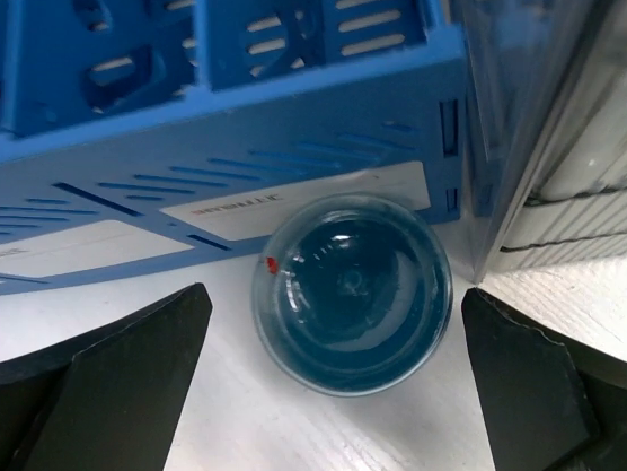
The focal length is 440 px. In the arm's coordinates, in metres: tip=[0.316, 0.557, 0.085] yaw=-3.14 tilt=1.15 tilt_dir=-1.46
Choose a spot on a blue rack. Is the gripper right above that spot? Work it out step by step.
Blue rack: pixel (168, 110)
Going straight down, the gripper lands at: (367, 316)
Offset right in the picture ~ -0.016 m
Offset up in the picture ~ 0.029 m
Picture right, in the arm's axes = (cos(yaw), sin(yaw)) = (cos(-3.14), sin(-3.14)) = (-1.000, -0.002)
Picture up, in the arm's axes = (-sin(yaw), cos(yaw)) = (0.002, -1.000)
Move = offset right * picture right + offset up * picture up = -0.016 * (-1.000, -0.002) + 0.029 * (0.002, -1.000) = (0.016, -0.029) m
Goal = tip + move = (0.316, 0.557) + (0.016, -0.029) = (0.332, 0.528) m
Distance to move = sqrt(0.016**2 + (-0.029)**2) = 0.033 m
Lined up (within 0.02 m)? 0.033 >= 0.02, so no
